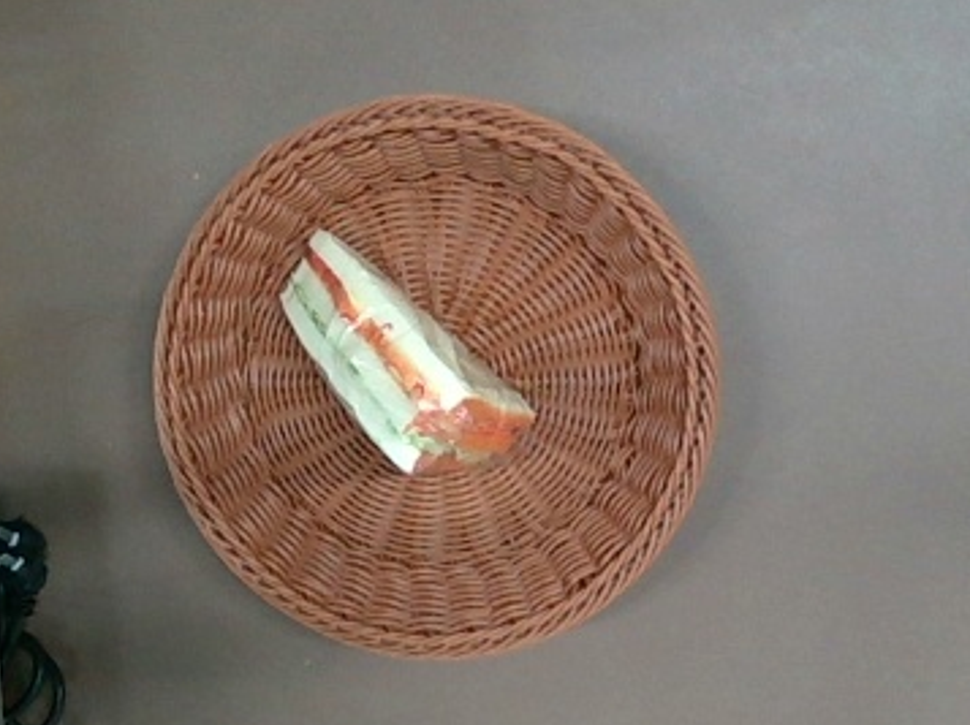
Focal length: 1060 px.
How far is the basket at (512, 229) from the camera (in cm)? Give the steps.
True span: about 28.9 cm
Edge pixels: (156, 376), (715, 376)
Span in the image = 715 - 156 = 559 px
Distance from the camera = focal length * true span / span in the image = 1060 * 28.9 / 559 = 54.8 cm
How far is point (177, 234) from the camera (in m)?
0.588
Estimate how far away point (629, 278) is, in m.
0.557
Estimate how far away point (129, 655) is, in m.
0.637
